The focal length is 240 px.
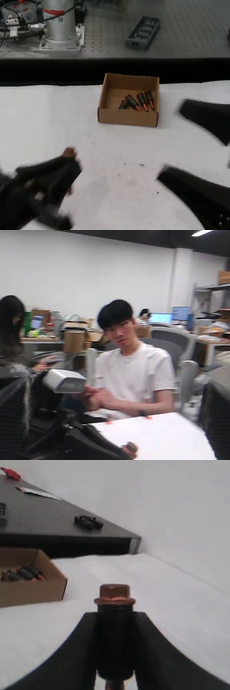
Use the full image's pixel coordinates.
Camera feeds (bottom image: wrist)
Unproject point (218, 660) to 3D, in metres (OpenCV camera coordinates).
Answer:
(0.189, 0.156, 0.448)

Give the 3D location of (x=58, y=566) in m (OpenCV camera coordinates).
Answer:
(-0.148, -0.023, 0.613)

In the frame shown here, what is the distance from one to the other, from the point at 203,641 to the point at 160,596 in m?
0.169

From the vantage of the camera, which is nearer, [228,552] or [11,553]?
[11,553]

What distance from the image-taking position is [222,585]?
0.793 metres

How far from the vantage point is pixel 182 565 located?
881mm

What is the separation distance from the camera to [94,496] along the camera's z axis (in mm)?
1166

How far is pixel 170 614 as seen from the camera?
0.552 m

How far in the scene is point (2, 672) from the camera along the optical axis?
0.294m

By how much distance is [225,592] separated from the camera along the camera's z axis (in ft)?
2.594

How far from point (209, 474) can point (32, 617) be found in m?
0.711

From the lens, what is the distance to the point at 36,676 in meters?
0.067

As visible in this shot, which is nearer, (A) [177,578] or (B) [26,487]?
(A) [177,578]

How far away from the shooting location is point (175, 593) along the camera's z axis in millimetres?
674

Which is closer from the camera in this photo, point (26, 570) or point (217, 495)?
point (26, 570)

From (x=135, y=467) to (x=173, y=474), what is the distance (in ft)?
0.614

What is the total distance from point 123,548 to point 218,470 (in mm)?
416
